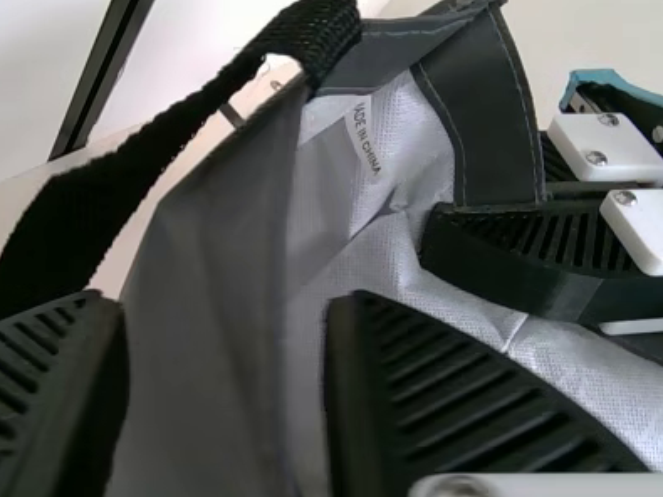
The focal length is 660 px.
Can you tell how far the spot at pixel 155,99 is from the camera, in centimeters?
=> About 56.2 centimeters
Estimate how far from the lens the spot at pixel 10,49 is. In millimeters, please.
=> About 358 millimeters
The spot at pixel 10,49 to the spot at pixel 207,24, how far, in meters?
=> About 0.193 meters
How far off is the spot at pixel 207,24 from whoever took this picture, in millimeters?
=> About 520 millimeters
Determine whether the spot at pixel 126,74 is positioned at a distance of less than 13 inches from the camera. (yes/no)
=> No
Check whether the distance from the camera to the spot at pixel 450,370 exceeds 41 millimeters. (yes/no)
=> Yes
